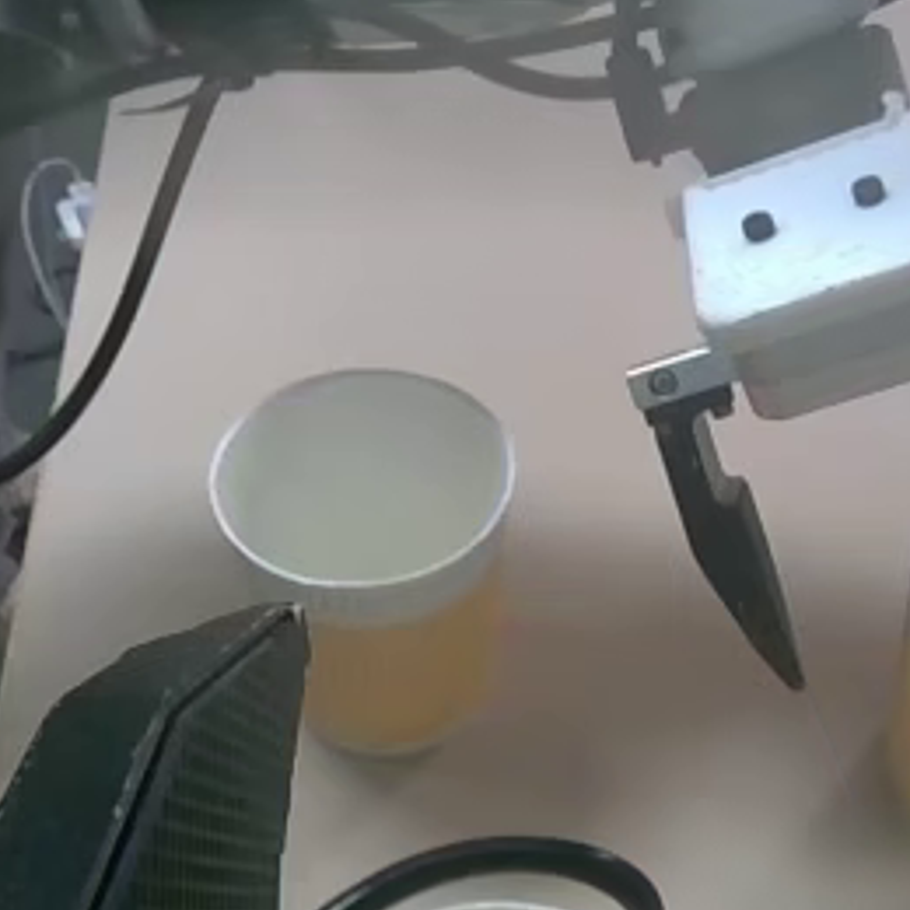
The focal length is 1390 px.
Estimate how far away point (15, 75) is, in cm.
31.4
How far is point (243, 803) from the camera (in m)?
0.088
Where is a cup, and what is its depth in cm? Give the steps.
Location: (362, 484)
Endpoints: (362, 372), (362, 750)
Apparent span = 750 - 372 = 378 px
Physical span ≈ 9.8 cm
Depth = focal length * physical span / apparent span = 1390 * 9.8 / 378 = 36.0 cm
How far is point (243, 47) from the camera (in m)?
0.314
